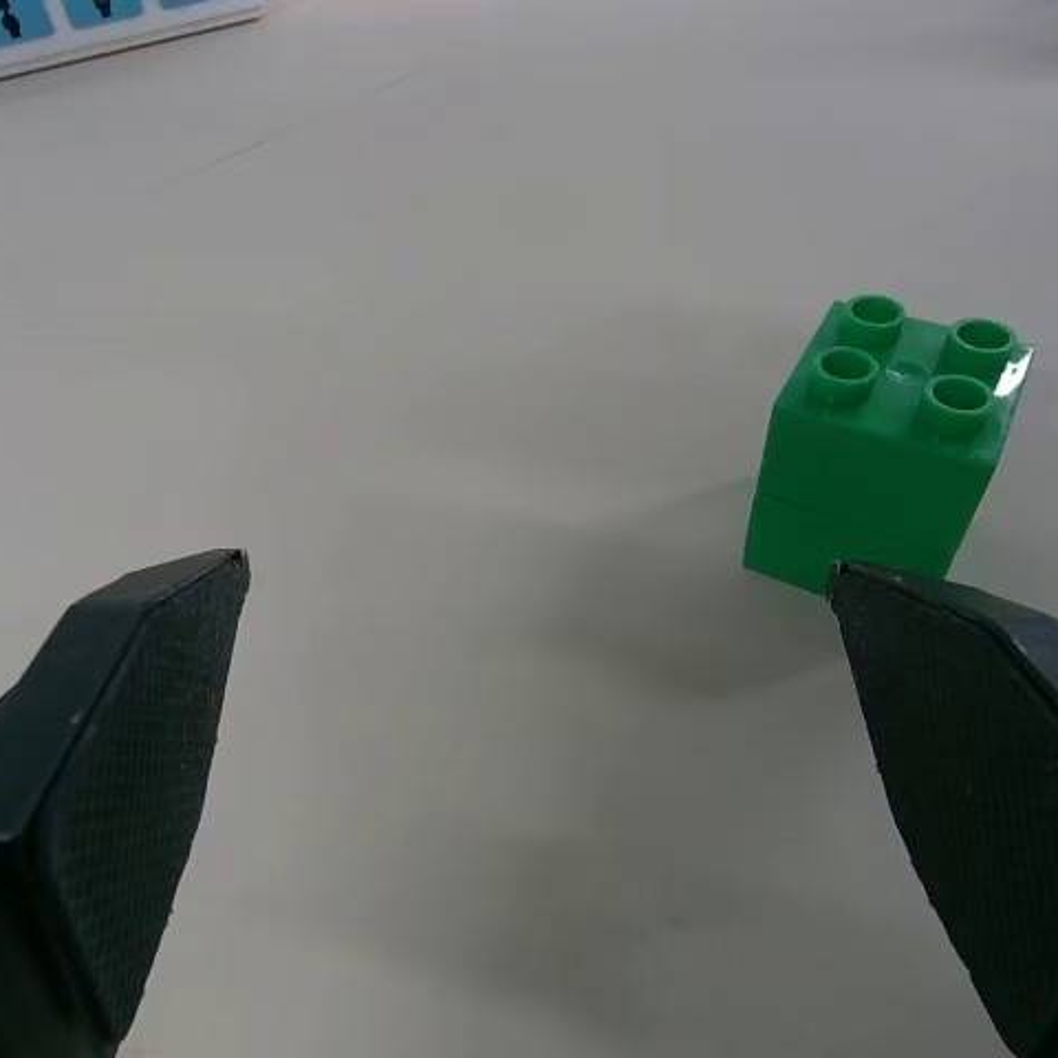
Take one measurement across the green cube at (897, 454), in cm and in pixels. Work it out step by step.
Real size ≈ 3.2 cm
Edges: (772, 412), (987, 484)
Apparent size = √((987 − 772)² + (484 − 412)²) = 227 px
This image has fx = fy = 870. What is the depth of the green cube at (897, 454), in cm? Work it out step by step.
Distance = focal length × real size ÷ apparent size = 870 × 3.2 ÷ 227 = 12.3 cm
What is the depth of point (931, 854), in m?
0.08
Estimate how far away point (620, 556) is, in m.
0.16
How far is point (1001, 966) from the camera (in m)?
0.07
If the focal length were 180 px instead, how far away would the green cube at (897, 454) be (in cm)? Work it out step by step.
Distance = focal length × real size ÷ apparent size = 180 × 3.2 ÷ 227 = 2.5 cm
